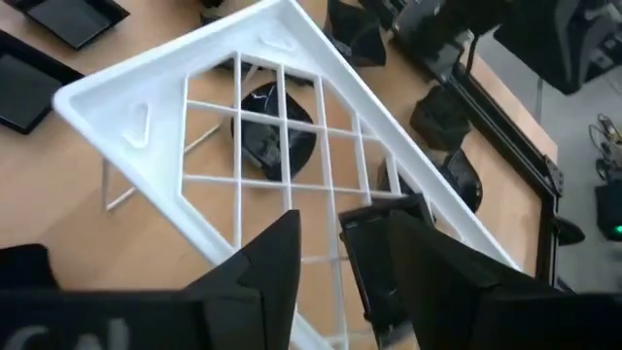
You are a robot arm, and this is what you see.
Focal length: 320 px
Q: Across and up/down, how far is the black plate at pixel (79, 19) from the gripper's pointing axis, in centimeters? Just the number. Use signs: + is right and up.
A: [-20, 8]
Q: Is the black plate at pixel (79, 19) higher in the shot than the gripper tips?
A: yes
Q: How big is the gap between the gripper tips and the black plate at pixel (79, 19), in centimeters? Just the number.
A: 29
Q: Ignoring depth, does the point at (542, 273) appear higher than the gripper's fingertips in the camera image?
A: no
